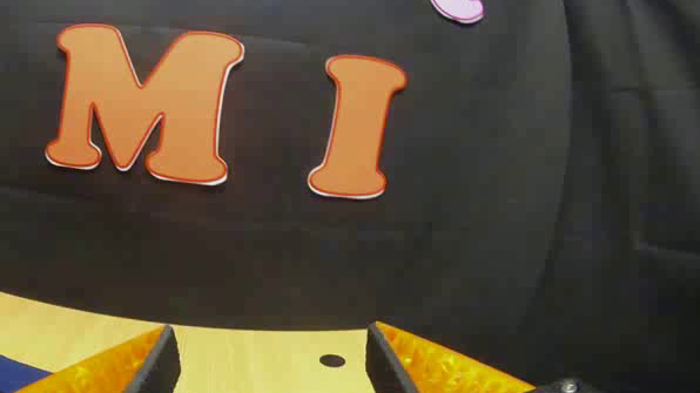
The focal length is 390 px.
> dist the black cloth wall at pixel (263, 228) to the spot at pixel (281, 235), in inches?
Straight line: 1.7 inches.
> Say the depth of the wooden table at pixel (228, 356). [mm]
It's roughly 680 millimetres from the lens.
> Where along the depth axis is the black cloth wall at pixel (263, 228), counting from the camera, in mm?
Depth: 744 millimetres.
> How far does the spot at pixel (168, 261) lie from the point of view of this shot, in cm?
It's 69.9 centimetres away.
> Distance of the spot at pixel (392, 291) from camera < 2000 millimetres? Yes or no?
yes
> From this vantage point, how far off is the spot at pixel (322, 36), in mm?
The depth is 697 millimetres.
